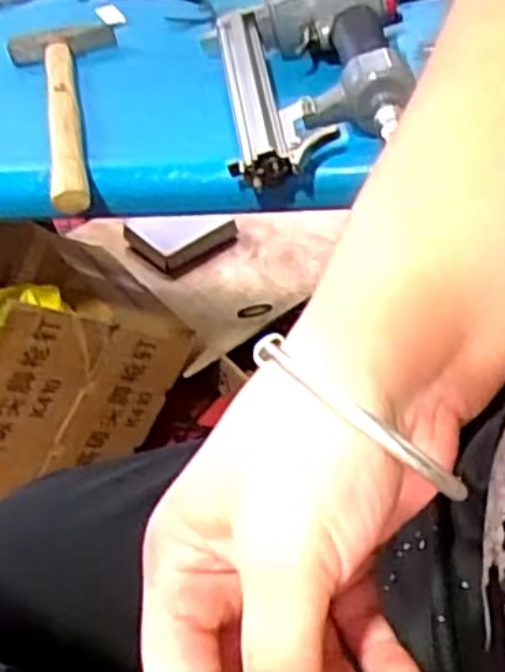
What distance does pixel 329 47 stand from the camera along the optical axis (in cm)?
69.8

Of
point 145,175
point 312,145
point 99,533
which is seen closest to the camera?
point 99,533

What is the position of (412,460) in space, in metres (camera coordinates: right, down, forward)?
(0.038, 0.030, 0.182)

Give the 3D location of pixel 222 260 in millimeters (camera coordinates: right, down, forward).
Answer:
(-40, -105, 1178)

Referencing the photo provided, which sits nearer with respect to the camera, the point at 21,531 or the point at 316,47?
the point at 21,531

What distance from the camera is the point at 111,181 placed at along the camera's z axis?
0.641 meters

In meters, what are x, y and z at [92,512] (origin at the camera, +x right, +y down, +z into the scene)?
(-0.084, 0.095, 0.425)

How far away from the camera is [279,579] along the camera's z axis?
17.5 cm

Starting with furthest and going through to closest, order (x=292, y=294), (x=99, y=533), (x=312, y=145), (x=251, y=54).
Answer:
(x=292, y=294)
(x=251, y=54)
(x=312, y=145)
(x=99, y=533)

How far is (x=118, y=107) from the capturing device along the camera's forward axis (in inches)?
28.74

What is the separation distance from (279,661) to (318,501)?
0.126 ft

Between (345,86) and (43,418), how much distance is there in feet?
1.661

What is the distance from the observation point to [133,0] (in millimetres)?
885

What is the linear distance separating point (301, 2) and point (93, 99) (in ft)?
0.651

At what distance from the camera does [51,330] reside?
0.846 metres

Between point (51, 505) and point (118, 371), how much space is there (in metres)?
0.504

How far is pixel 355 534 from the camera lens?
17.9cm

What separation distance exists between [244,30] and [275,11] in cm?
3.1

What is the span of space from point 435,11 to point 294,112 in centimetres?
25.4

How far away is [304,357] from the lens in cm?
19.9

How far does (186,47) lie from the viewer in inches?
31.34

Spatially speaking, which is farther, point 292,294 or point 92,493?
point 292,294

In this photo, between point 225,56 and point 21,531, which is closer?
point 21,531
